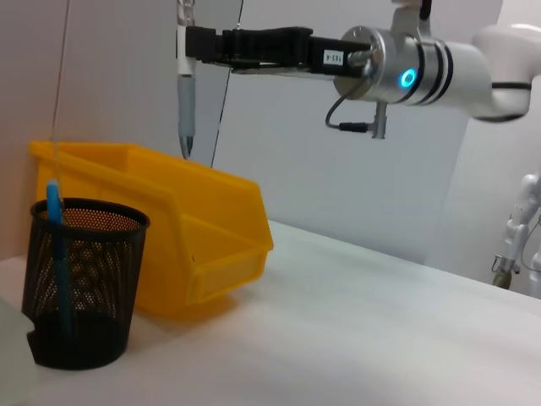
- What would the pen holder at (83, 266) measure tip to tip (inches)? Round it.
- 5 inches
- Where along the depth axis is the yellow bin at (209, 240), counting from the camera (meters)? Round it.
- 0.56 meters
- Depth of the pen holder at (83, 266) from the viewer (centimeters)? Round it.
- 35 centimeters
